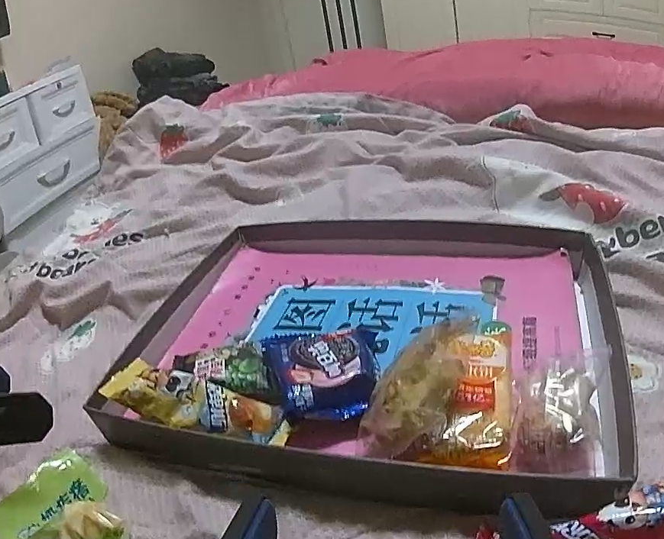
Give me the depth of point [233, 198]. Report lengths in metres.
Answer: Around 0.548 metres.
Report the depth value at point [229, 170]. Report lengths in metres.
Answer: Maybe 0.556 metres.
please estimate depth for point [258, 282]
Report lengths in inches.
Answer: Roughly 15.1 inches.
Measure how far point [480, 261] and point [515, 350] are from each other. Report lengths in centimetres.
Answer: 10.5 centimetres or so.
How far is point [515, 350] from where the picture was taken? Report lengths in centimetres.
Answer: It's about 26.5 centimetres away.
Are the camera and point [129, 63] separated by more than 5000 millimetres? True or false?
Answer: False
